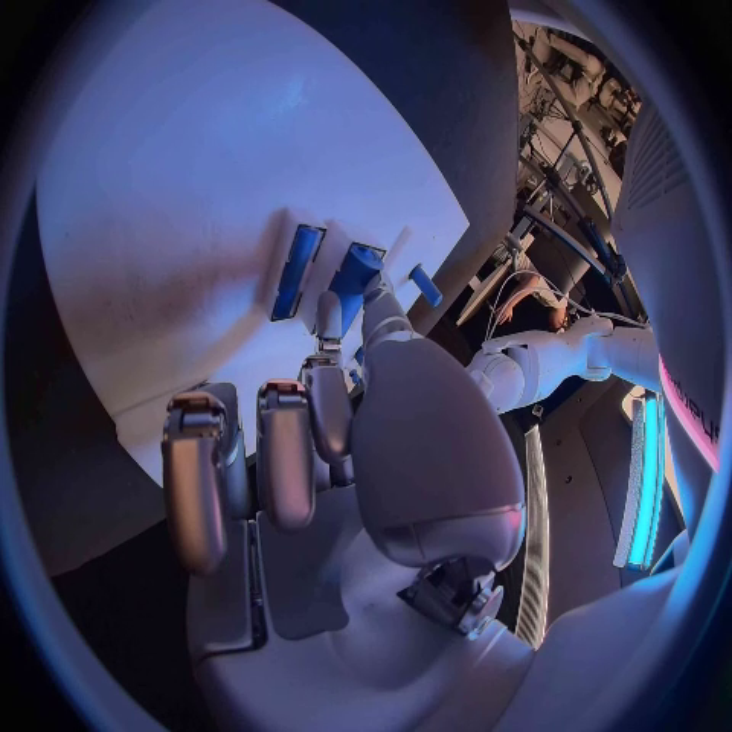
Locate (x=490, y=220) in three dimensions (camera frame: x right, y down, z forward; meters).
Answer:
(0.249, -0.221, 0.312)

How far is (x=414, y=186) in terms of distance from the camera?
5.31 inches

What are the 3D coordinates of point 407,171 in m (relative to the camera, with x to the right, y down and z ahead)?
(0.034, -0.110, 0.120)

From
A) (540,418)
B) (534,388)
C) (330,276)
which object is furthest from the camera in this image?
(540,418)

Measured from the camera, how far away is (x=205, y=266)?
78 mm

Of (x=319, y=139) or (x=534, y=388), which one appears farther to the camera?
(x=534, y=388)

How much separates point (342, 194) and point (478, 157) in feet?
0.564

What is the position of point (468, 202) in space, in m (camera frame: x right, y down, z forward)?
(0.138, -0.165, 0.209)

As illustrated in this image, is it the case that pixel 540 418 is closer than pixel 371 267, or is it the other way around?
pixel 371 267

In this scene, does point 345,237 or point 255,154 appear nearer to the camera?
point 255,154

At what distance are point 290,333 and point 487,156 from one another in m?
0.261

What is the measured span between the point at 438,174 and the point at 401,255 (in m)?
0.072

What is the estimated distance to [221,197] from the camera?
64 millimetres

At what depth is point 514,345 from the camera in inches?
12.07

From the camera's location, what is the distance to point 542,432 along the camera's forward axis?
1.855 metres

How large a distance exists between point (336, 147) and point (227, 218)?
59 millimetres

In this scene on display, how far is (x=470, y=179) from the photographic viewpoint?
175mm

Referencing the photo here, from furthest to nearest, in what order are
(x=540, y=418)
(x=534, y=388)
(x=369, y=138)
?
(x=540, y=418)
(x=534, y=388)
(x=369, y=138)

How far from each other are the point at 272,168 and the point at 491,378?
13.47 inches

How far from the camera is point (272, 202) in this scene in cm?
8.1

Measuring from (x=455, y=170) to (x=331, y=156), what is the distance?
0.138 metres

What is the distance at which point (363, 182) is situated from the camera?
106 millimetres

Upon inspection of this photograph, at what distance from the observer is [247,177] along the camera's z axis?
66mm
